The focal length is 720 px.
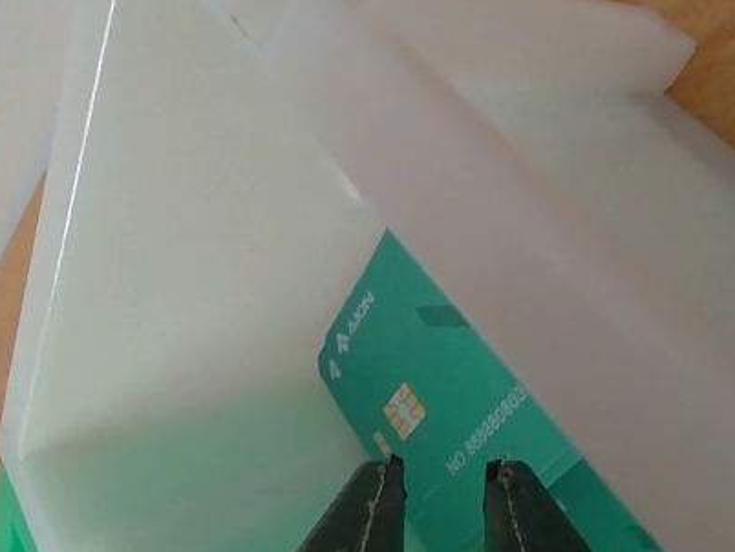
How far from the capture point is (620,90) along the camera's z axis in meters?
0.103

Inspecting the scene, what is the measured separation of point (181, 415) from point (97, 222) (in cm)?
5.8

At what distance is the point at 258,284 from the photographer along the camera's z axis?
132 mm

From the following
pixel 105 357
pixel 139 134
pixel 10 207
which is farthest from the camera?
pixel 10 207

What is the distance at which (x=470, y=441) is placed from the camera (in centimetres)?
13.6

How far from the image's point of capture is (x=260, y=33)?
0.205 feet

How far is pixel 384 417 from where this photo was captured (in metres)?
0.154

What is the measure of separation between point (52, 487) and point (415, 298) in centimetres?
7.3

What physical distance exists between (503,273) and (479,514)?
10.1 centimetres

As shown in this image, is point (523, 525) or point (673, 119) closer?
point (523, 525)

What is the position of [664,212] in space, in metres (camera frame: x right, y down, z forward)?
(0.034, -0.007, 0.080)

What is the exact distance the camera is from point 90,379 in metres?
0.128

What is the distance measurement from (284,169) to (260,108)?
0.55 inches

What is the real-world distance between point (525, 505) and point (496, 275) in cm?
3.8

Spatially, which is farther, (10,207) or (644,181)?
(10,207)

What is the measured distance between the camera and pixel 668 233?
0.251 ft

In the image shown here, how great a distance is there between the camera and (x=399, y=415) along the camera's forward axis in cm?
15.0

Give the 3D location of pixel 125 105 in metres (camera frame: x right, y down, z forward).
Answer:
(-0.029, -0.021, 0.090)

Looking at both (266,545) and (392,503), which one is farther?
(266,545)

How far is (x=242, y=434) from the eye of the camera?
0.504 ft

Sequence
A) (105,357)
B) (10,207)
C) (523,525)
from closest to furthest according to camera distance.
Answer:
(523,525) → (105,357) → (10,207)

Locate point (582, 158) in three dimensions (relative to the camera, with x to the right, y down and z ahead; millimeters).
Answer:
(25, -14, 82)

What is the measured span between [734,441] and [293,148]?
8.2 centimetres
